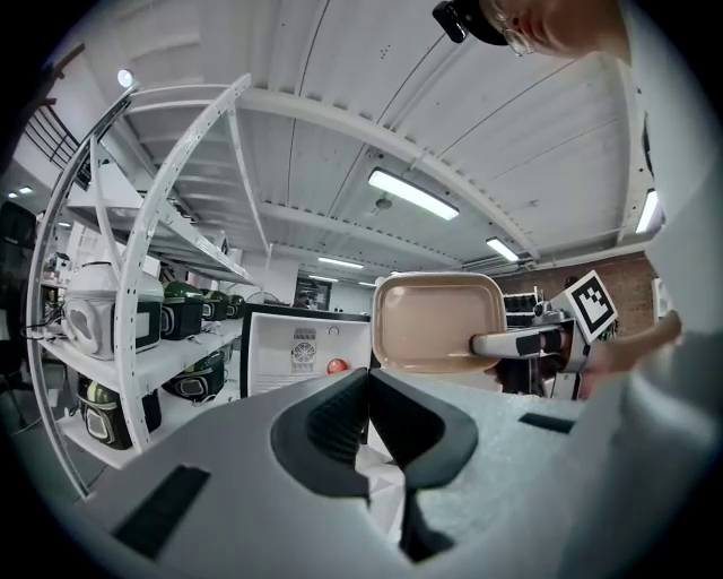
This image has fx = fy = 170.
(1) Find which of the point at [241, 227] and the point at [301, 252] lies farther from the camera.
A) the point at [241, 227] B) the point at [301, 252]
Solution: B
(2) please estimate depth for the point at [447, 238]
A) 1.49 m B) 3.18 m
Solution: B
(3) Going by depth from the camera, is the point at [282, 268] the nearer one relative to the point at [417, 162]?
A) No B) Yes
Solution: A
(4) Check if the point at [336, 300] is closer to camera than the point at [473, 330].
A) No B) Yes
Solution: A
(5) how far away is the point at [473, 330] from the point at [336, 300]
A) 3.09 m B) 4.49 m
Solution: B
